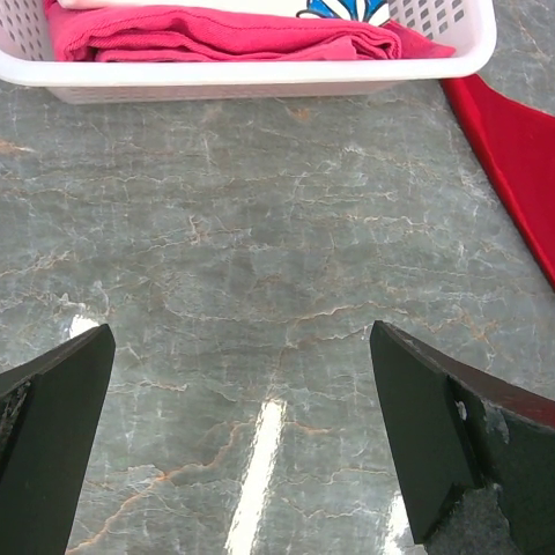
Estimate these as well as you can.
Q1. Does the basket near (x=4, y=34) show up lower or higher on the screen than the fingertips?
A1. higher

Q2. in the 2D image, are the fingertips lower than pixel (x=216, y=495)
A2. no

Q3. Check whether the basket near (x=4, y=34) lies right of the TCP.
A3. no

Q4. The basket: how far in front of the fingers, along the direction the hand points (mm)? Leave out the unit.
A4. 200

